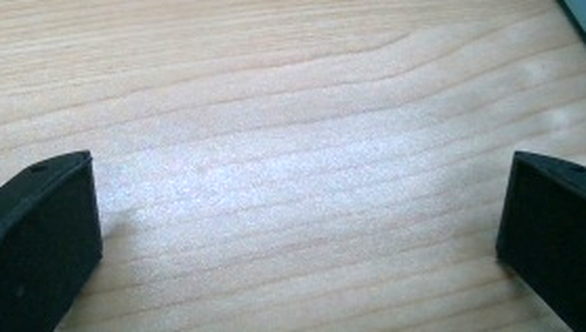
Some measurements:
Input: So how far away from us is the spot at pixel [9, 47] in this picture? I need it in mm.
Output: 120 mm
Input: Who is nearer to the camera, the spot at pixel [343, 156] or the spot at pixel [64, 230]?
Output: the spot at pixel [64, 230]
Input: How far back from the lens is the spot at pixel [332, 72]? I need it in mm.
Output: 129 mm
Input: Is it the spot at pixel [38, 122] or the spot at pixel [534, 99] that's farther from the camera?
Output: the spot at pixel [534, 99]
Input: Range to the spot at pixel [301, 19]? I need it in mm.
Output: 135 mm
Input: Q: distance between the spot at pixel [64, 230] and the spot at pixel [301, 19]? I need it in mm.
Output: 92 mm
